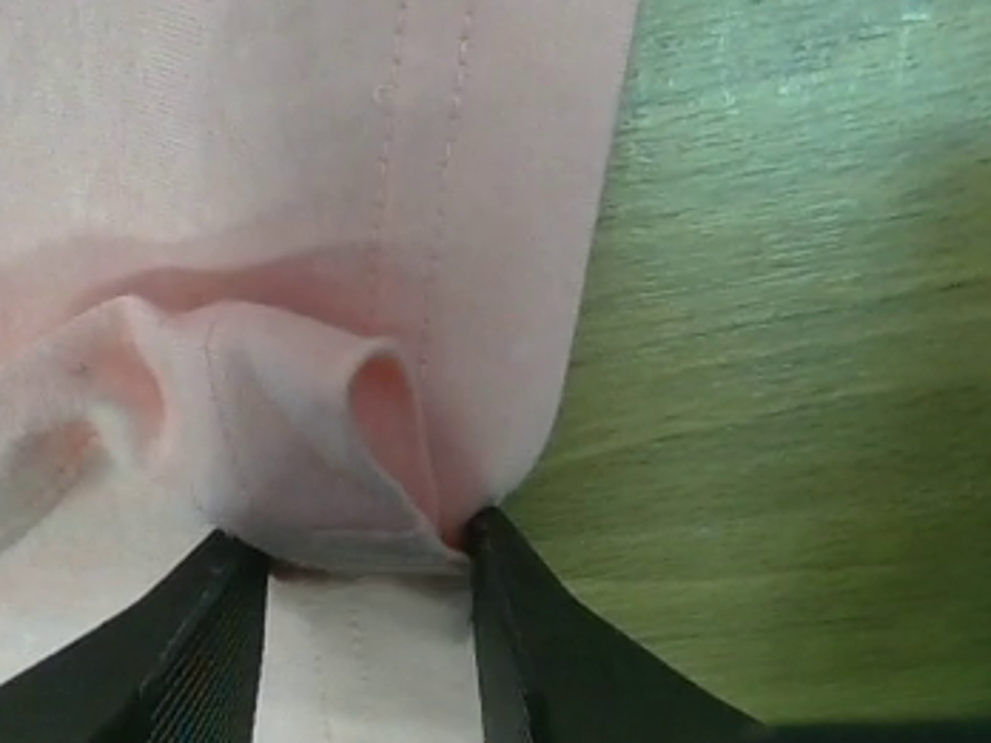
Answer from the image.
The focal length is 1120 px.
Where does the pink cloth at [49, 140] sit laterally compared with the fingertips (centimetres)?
left by 3.3
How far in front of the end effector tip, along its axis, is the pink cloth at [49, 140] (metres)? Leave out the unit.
0.018
